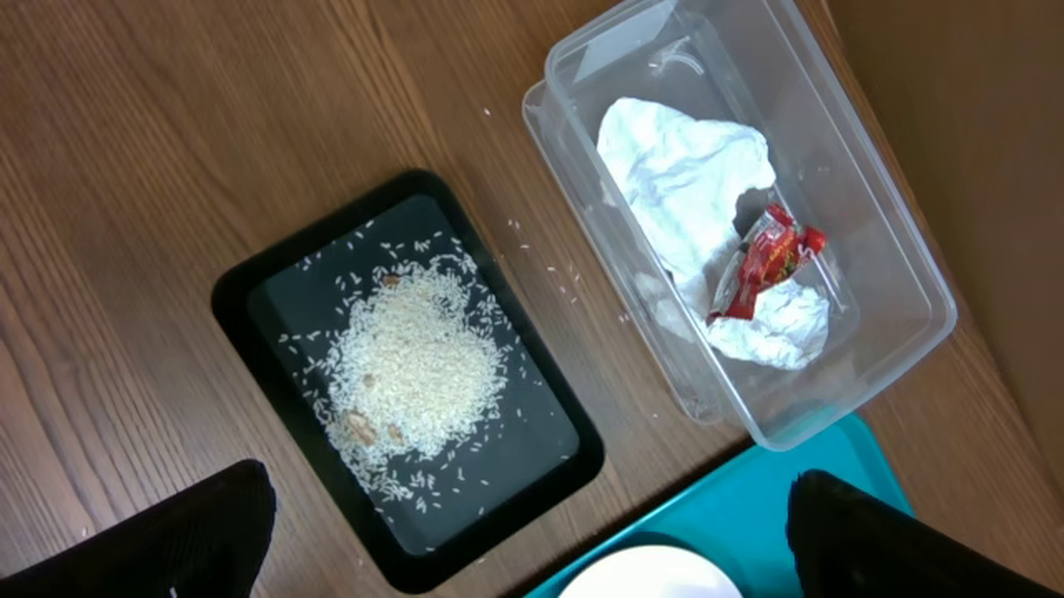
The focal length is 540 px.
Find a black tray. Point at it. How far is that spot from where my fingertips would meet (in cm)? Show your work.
Where the fingertips would meet: pixel (530, 492), depth ≈ 9.5 cm
Black tray: pixel (283, 291), depth ≈ 41.0 cm
Forward = object depth - fingertip depth = 41.0 - 9.5 = 31.5 cm
Right of the fingertips ≈ -19.1 cm
Down from the fingertips ≈ -4.2 cm
Distance = √(forward² + right² + down²) = √(31.5² + (-19.1)² + (-4.2)²) = 37.1 cm
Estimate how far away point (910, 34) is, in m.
0.452
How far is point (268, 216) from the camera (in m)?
0.410
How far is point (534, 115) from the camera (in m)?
0.445
